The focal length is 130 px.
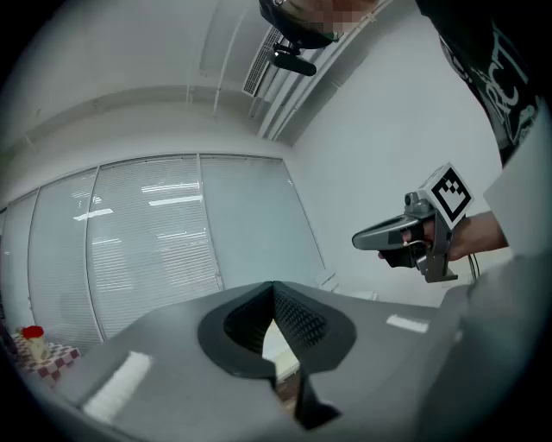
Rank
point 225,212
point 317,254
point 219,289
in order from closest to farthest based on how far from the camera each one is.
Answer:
point 219,289
point 225,212
point 317,254

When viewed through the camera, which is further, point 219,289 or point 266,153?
point 266,153

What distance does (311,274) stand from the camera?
1310 millimetres

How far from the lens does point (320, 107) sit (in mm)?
1433

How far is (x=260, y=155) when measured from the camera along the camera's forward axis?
58.75 inches

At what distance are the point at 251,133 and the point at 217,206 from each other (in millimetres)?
1236

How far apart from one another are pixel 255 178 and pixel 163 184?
89.9 centimetres

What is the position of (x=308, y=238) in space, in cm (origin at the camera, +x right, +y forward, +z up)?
(37.3, 145.5, -20.4)

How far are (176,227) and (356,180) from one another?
1705 mm

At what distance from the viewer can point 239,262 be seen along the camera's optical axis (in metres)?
1.01

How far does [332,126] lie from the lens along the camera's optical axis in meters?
1.35

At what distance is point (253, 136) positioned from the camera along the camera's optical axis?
159.4cm

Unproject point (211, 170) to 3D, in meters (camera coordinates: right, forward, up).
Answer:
(-0.626, 1.154, 0.495)

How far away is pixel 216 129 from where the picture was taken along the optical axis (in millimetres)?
1332

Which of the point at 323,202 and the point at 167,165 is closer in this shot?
the point at 167,165

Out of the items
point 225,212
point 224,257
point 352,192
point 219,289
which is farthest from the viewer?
point 352,192

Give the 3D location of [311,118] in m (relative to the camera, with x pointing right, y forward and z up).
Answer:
(0.524, 1.569, 1.486)

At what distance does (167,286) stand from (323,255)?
1.53 metres

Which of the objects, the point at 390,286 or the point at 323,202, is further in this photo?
the point at 323,202

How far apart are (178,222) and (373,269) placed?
1794 millimetres

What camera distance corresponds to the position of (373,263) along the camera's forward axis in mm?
1081

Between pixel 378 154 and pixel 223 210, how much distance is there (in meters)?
1.57

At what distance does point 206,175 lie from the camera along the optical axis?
1.11 m
